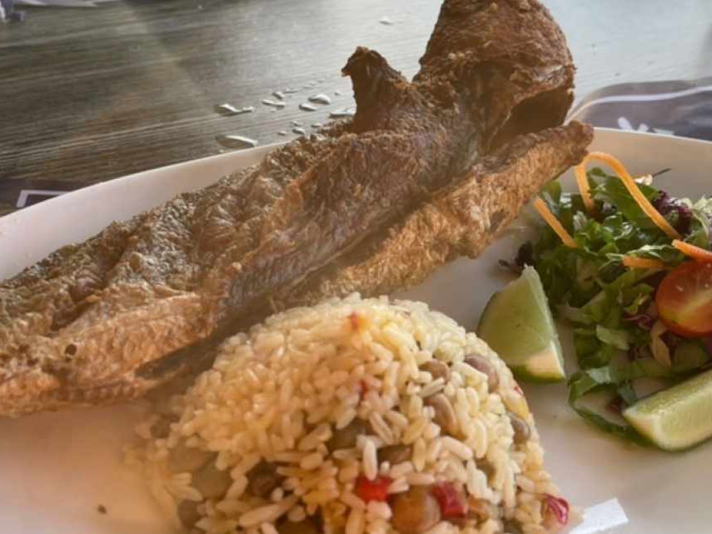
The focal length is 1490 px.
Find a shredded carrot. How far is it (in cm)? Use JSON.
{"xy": [634, 192], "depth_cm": 50.5}
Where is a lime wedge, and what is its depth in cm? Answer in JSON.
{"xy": [697, 405], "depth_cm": 44.2}
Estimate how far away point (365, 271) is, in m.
0.453
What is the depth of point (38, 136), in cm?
57.5
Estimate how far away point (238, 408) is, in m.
0.408
